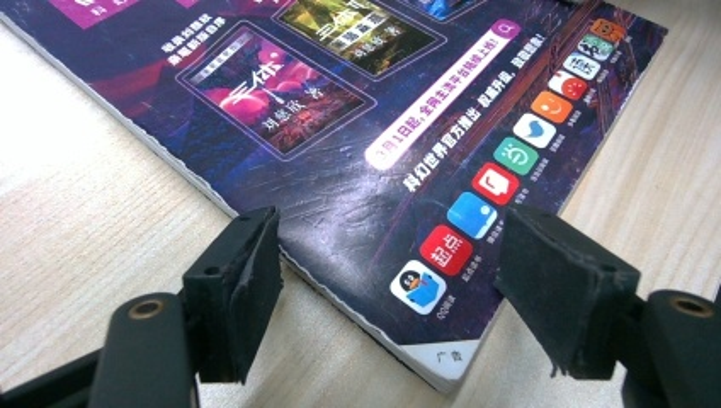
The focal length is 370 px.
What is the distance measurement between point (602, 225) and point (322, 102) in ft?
0.342

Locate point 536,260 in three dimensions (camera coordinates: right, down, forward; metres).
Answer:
(0.036, 0.012, 0.076)

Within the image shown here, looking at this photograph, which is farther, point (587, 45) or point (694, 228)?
point (587, 45)

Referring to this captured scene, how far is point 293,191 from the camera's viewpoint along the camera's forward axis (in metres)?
0.114

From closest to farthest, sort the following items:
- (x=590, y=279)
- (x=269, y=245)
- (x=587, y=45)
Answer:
1. (x=590, y=279)
2. (x=269, y=245)
3. (x=587, y=45)

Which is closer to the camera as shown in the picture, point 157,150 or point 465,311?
point 465,311

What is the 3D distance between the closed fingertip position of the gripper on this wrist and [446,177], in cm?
2.5

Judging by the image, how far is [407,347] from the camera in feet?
0.298

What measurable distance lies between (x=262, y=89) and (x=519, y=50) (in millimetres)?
103

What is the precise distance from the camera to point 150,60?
0.449ft

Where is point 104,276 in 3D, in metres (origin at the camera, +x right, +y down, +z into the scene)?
(-0.075, 0.021, 0.107)

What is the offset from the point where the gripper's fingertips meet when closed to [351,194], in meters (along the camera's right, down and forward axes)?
(-0.013, -0.010, 0.001)

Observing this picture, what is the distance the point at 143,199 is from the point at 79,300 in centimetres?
3.4

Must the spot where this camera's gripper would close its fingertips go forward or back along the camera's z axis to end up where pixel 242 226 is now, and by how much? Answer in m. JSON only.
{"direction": "back", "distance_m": 0.033}

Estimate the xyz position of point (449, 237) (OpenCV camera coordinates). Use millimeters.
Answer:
(26, 10, 109)

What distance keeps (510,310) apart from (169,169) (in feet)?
0.389

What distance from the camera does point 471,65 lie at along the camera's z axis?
5.65 inches

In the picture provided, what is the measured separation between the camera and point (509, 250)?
0.086m

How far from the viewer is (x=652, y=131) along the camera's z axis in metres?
0.142

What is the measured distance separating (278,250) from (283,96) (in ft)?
0.201

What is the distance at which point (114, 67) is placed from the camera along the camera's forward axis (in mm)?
134

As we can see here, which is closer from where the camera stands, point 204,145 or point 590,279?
point 590,279

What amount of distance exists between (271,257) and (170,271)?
0.144ft

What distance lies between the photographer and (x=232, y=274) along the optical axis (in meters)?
0.065

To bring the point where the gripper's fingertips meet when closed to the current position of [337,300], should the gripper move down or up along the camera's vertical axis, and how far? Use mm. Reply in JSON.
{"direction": "down", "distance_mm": 18}

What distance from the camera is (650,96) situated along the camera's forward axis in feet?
0.493

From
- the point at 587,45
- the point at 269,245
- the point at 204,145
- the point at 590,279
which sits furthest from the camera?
the point at 587,45
